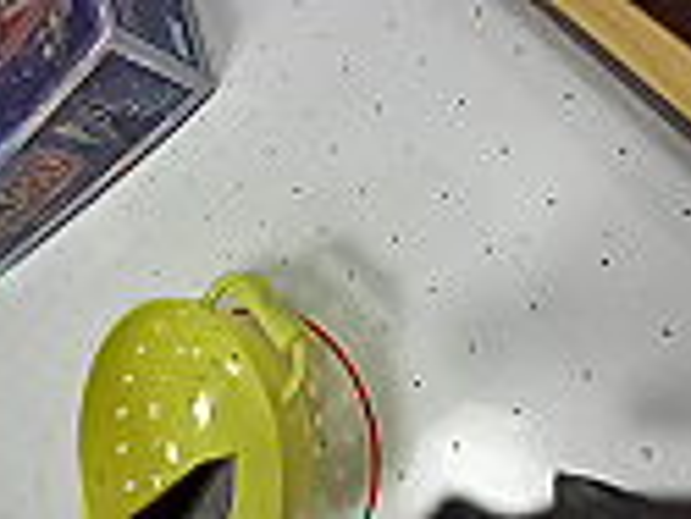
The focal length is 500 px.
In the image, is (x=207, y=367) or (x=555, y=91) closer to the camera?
(x=555, y=91)

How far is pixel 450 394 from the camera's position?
0.18 meters

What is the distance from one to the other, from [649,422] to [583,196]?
0.07m

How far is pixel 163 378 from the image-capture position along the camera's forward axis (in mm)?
238

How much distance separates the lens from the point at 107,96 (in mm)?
242

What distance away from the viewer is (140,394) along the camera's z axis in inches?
9.31

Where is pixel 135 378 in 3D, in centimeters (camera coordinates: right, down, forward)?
(-10.1, 5.7, 23.4)

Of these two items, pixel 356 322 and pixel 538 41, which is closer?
pixel 538 41

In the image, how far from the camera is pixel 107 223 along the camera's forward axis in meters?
0.30

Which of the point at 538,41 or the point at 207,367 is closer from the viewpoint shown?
the point at 538,41

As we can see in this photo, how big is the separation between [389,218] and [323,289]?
0.140ft

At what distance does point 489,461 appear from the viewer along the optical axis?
17.5 centimetres

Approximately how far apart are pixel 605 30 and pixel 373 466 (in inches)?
6.81

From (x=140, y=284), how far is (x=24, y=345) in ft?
0.46

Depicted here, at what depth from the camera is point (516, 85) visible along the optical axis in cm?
18.1

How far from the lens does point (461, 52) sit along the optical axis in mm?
192

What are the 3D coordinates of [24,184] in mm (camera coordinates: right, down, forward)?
(-188, -44, 281)

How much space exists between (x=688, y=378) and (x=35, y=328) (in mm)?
370

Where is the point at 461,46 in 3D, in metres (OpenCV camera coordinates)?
(0.044, -0.081, 0.193)

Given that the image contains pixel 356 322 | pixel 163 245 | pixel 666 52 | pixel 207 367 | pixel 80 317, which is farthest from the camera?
pixel 80 317

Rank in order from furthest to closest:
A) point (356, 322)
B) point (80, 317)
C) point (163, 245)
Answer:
1. point (80, 317)
2. point (163, 245)
3. point (356, 322)

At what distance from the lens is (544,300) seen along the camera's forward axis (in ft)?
0.56

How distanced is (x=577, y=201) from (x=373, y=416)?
10.9 centimetres
